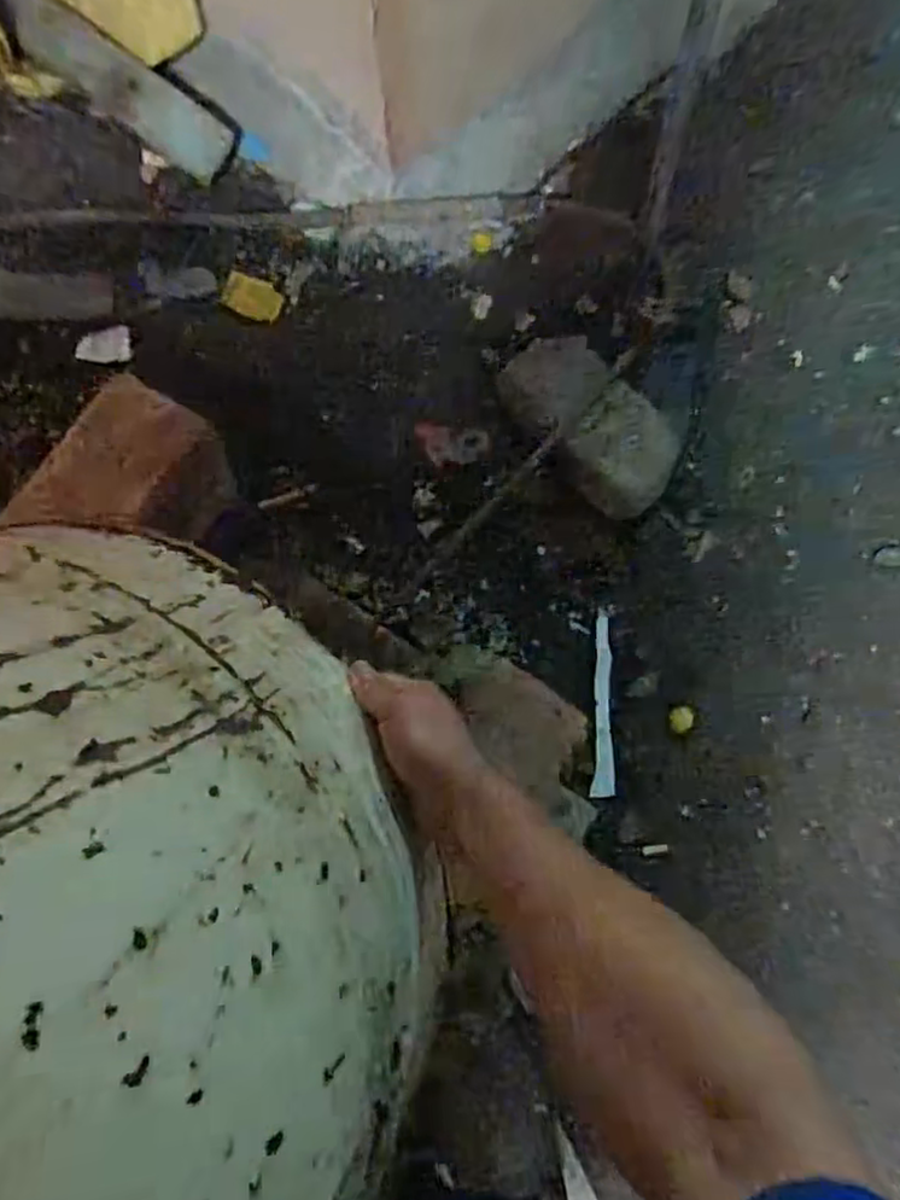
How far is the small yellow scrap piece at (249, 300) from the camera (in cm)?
92.9
